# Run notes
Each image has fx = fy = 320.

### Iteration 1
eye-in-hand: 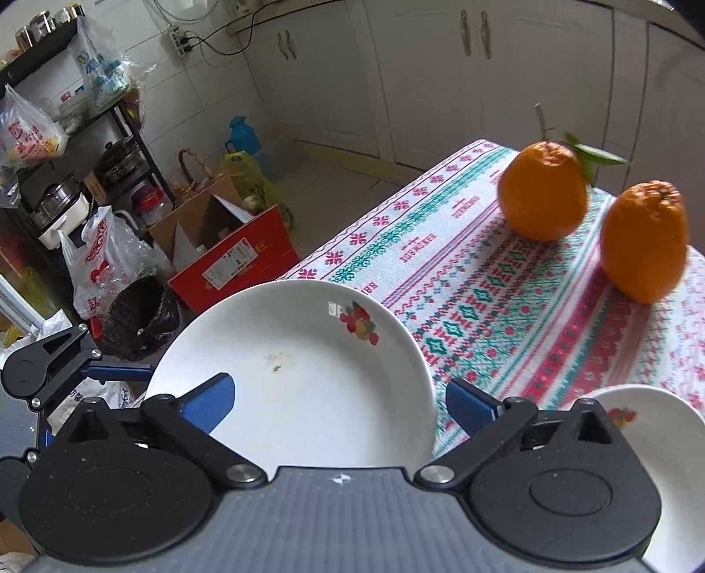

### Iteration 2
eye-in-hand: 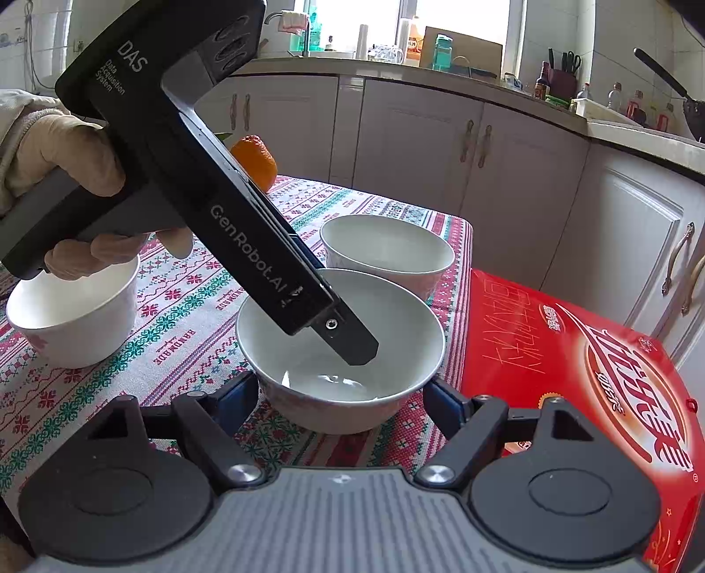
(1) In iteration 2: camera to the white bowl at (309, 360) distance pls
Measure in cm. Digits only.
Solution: 16.7
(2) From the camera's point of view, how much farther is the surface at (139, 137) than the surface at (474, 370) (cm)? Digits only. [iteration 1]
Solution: 75.6
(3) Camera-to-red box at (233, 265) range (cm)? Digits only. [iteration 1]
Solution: 74.1
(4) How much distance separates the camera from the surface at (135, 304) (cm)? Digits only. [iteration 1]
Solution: 85.8
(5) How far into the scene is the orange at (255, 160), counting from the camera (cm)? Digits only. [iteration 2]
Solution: 43.4
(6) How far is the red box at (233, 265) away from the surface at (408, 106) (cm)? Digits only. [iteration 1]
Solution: 78.6
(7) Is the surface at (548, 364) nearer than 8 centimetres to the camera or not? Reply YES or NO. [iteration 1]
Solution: NO
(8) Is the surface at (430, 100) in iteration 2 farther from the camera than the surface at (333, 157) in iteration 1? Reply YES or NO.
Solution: NO
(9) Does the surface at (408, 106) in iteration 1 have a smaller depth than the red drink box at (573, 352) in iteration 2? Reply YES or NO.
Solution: NO
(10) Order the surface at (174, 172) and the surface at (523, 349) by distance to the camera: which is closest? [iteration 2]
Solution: surface at (174, 172)
